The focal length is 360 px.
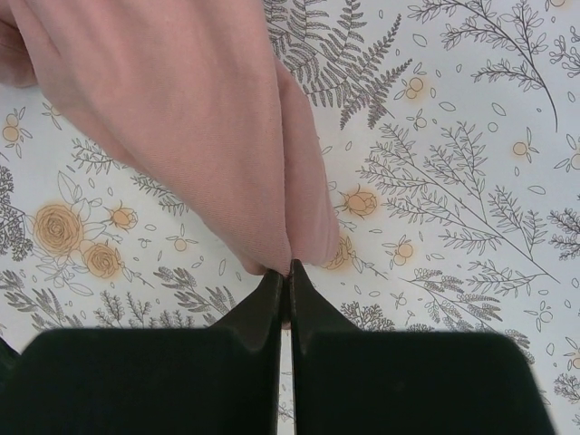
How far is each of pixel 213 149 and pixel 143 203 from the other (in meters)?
0.111

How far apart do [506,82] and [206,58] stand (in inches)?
7.22

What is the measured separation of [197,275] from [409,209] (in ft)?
0.520

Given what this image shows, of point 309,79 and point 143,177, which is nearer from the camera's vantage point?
point 309,79

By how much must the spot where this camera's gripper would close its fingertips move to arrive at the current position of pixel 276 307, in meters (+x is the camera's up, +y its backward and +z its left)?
(-0.004, 0.053, 0.002)

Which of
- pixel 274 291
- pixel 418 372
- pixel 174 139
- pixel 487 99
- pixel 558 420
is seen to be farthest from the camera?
pixel 558 420

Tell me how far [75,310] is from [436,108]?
304mm

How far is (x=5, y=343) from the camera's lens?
0.290 metres

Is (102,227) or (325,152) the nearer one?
(325,152)

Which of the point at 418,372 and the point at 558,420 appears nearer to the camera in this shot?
the point at 418,372

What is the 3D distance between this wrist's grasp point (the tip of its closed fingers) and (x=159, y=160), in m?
0.088

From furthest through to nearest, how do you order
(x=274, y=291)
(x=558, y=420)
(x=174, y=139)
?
(x=558, y=420)
(x=174, y=139)
(x=274, y=291)

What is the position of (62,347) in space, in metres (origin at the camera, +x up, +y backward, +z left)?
(-0.012, -0.033, 0.021)

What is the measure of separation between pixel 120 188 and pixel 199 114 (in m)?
0.116

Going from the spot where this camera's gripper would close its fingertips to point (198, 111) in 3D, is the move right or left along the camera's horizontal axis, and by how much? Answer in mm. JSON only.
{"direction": "left", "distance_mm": 45}

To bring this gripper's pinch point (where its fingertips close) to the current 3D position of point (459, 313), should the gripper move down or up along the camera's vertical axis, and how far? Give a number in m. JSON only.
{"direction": "down", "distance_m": 0.045}

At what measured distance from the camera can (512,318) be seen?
244mm

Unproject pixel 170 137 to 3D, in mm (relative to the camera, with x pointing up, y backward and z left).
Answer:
(43, -182, 61)

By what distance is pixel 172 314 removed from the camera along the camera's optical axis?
0.270m

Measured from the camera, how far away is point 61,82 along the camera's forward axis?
0.219 metres

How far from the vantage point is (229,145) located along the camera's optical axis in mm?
173

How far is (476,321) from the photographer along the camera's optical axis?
247 mm

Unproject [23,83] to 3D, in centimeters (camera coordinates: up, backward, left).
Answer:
(9.8, -25.0, 18.9)

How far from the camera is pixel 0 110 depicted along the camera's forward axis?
25.9cm

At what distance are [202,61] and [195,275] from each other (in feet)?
0.491

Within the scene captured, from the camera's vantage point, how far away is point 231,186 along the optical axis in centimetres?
16.8

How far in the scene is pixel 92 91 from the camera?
0.622 feet
